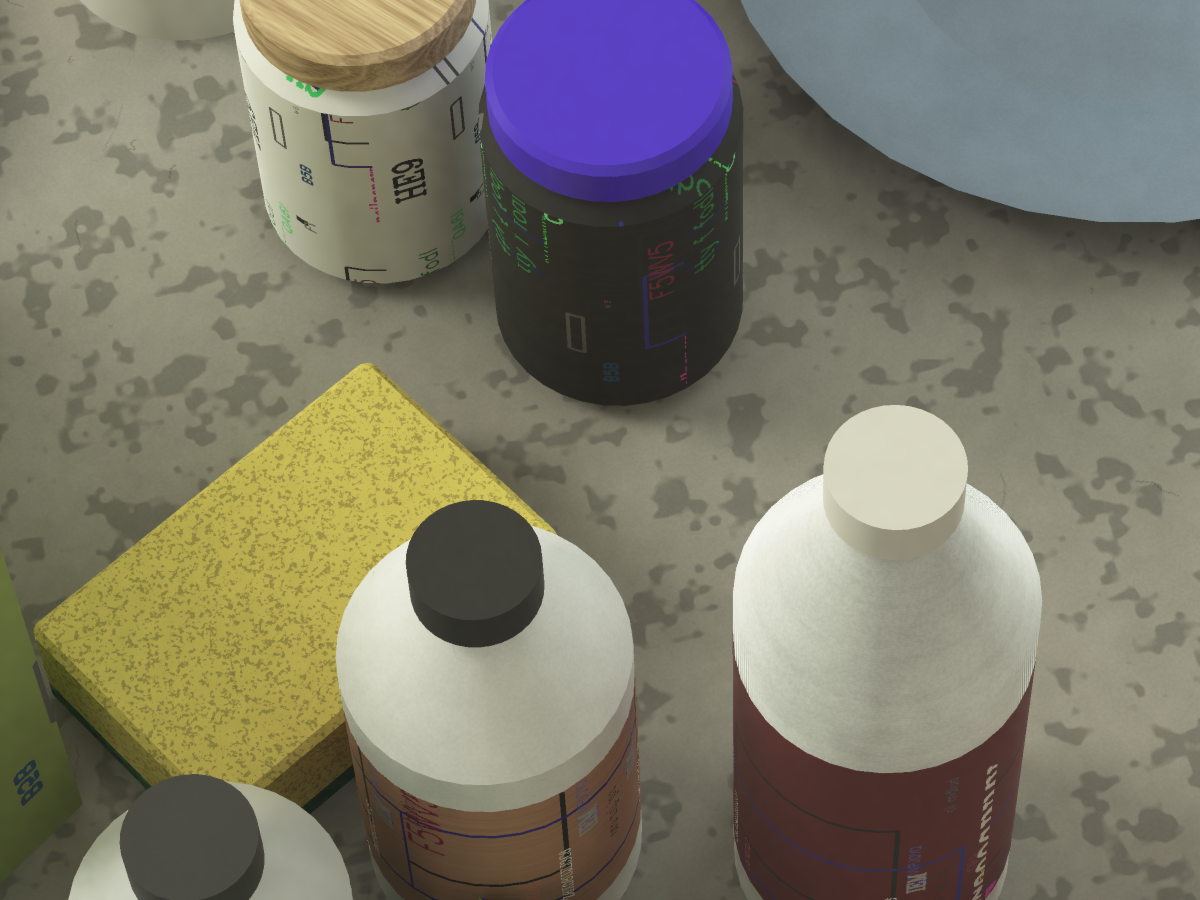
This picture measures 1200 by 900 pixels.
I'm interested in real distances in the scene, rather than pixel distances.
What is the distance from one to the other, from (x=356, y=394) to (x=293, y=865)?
178 millimetres

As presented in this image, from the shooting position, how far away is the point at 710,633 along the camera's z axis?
106.6 cm

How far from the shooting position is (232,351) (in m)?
1.112

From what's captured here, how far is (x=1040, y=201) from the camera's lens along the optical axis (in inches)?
43.61

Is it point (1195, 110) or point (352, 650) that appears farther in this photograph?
point (1195, 110)

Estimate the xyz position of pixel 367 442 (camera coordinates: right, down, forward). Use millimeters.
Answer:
(-59, -2, 1057)

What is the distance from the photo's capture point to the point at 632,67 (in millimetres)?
1017

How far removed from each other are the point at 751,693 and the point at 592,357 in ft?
0.557

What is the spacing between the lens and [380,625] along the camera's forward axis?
94.0 cm

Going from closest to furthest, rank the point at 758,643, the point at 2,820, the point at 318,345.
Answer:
the point at 758,643
the point at 2,820
the point at 318,345

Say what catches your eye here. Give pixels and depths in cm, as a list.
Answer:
- sponge (258, 597): 103.6 cm
- bottle (492, 714): 93.0 cm

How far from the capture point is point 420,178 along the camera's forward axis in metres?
1.076

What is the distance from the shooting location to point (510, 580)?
2.995ft

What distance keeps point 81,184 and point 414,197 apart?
0.110m

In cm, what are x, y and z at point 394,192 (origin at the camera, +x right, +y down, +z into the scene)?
(-5.3, -6.6, 107.7)

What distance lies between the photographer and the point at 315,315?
1.117 meters

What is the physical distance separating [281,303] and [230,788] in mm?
242

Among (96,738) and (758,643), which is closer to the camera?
(758,643)
